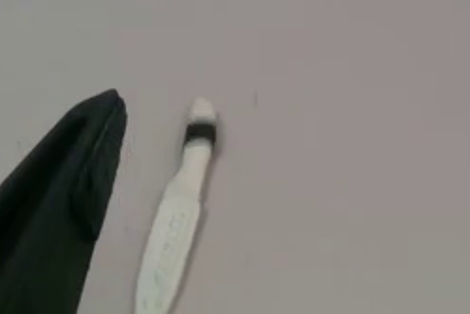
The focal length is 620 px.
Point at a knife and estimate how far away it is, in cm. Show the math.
Pixel: (177, 220)
Opposite edges: (154, 215), (197, 228)
Size in pixels = sqrt((197 - 154)^2 + (228 - 215)^2) = 45 px
Real size ≈ 2.8 cm
Distance from the camera = focal length * real size / size in pixels = 620 * 2.8 / 45 = 38.6 cm
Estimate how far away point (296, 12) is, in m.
0.580
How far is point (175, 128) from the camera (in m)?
0.444
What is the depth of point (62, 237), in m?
0.091
